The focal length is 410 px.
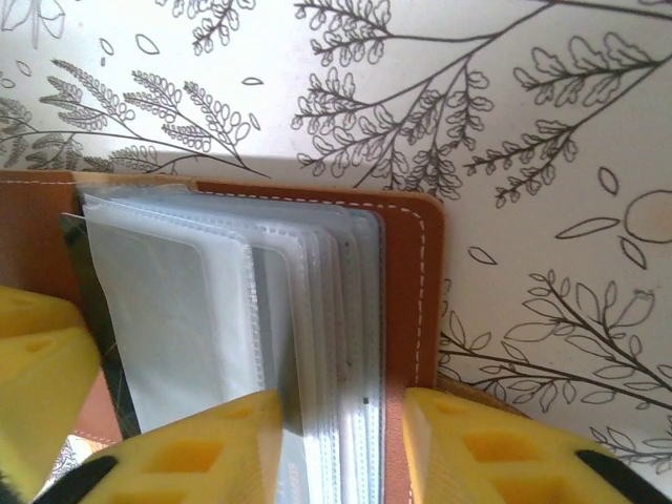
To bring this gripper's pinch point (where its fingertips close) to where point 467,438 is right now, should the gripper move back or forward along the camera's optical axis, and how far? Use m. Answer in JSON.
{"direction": "back", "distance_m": 0.023}

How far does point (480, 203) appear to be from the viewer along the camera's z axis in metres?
0.07

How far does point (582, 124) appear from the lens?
0.06 meters

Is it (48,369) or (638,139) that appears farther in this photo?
(48,369)

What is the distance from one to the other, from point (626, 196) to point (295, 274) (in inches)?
2.28

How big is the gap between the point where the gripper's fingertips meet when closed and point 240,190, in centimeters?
5.6

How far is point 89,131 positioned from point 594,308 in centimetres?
12.7

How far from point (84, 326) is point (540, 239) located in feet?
0.42

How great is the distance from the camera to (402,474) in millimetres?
101

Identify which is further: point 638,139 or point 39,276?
point 39,276

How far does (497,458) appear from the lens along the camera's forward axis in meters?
0.07

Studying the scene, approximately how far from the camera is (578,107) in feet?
0.21

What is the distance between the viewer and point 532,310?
7.8 centimetres

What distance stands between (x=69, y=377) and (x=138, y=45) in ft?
0.29

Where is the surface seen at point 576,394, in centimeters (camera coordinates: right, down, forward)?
(4.7, 2.8, 8.0)

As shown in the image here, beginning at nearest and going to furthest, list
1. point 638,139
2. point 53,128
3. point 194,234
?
point 638,139, point 194,234, point 53,128

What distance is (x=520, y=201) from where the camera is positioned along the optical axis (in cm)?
7.2

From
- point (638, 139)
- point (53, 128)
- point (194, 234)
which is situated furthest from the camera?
point (53, 128)

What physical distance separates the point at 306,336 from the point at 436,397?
29 mm

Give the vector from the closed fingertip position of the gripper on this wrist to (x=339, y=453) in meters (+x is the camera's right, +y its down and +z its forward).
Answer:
(-0.001, 0.013, 0.005)

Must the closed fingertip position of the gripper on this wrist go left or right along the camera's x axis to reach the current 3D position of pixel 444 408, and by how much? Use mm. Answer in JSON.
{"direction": "right", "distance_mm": 19}

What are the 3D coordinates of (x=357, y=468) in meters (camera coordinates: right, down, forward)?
(0.005, 0.053, 0.100)

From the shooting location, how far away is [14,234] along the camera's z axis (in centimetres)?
13.0

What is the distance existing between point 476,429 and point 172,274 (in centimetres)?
7.1

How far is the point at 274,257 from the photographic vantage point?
8.0cm

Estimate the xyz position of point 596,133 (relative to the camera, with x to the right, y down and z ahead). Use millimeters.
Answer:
(40, -18, 64)

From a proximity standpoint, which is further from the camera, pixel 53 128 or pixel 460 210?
pixel 53 128
